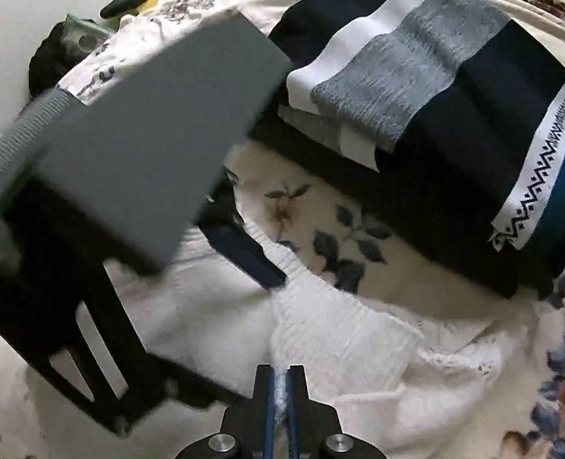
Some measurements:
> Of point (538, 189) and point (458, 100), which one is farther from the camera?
point (458, 100)
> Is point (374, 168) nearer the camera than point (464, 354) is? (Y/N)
N
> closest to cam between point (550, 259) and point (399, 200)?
point (550, 259)
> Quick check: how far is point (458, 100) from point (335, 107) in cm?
8.3 centimetres
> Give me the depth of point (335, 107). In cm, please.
20.7 centimetres
